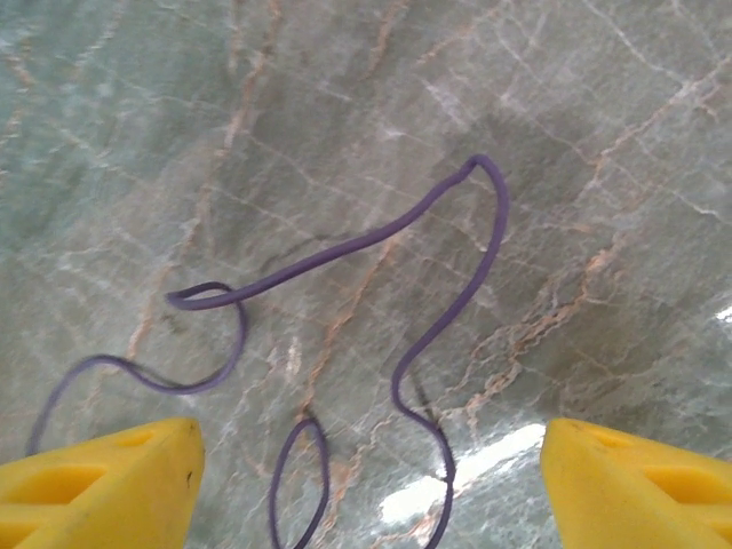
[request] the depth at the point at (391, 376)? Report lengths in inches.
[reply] 4.4in
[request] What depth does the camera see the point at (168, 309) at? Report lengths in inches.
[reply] 5.0in
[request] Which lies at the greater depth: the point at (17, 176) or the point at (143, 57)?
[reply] the point at (17, 176)
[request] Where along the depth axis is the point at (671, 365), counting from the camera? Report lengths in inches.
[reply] 3.6in
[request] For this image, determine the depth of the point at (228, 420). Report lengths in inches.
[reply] 5.1in
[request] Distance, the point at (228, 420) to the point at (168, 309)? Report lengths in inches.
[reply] 1.4in
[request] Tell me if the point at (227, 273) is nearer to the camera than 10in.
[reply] yes
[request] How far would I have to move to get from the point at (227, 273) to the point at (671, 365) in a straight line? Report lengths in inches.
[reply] 4.2in
